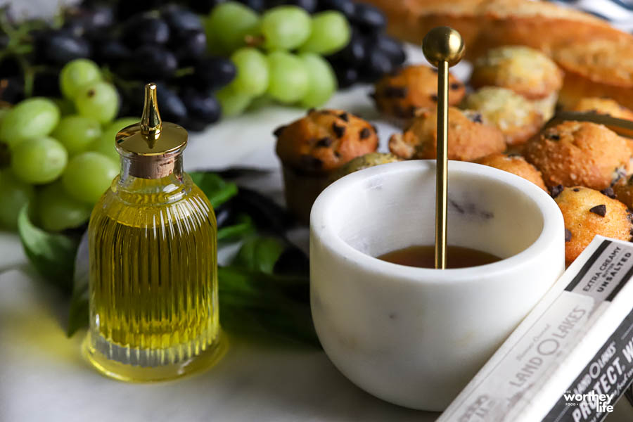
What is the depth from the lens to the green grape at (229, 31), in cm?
84.2
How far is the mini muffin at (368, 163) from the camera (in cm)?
65.0
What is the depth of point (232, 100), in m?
0.828
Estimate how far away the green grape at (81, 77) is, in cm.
75.5
